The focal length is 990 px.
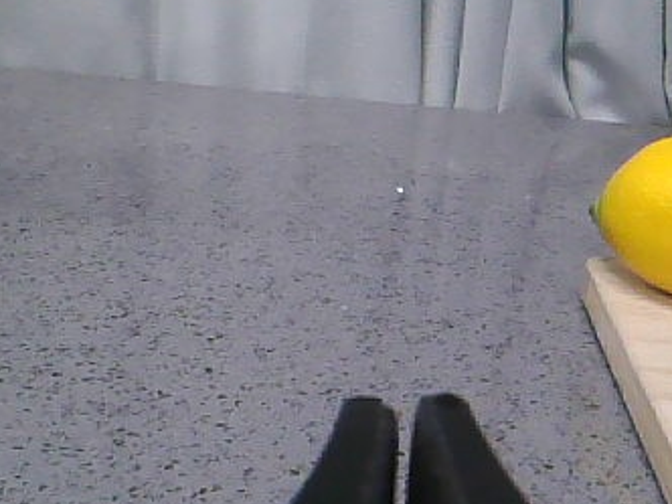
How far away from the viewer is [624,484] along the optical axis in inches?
11.95

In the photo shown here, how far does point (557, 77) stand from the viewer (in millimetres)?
725

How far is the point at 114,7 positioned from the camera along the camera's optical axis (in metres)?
0.717

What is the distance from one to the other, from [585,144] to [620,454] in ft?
1.252

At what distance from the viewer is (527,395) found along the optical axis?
348 mm

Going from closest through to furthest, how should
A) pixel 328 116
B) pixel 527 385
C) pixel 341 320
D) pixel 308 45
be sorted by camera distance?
pixel 527 385 < pixel 341 320 < pixel 328 116 < pixel 308 45

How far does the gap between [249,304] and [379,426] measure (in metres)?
0.298

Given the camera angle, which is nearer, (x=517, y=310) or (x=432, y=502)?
(x=432, y=502)

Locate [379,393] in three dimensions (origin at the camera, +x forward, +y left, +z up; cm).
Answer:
(34.3, -1.5, -4.8)

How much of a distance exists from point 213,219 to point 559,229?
0.573 feet

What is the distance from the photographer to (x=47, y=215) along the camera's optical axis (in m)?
0.475

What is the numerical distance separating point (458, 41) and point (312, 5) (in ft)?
0.359

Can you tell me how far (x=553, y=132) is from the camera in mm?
687

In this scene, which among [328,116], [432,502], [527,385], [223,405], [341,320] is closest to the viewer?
[432,502]

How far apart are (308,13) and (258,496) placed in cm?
49.2

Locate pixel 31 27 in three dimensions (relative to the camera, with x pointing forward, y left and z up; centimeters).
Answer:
(72.4, 21.7, 16.1)

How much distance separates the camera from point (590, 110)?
0.737 meters

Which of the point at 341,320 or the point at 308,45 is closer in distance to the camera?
the point at 341,320

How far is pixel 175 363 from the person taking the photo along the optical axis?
35.3 centimetres

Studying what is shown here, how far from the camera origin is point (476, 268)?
1.484 ft

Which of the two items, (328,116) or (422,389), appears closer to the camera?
(422,389)

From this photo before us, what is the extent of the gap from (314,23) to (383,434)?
2.109ft

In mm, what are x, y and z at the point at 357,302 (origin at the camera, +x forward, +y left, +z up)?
(410, -9, -21)
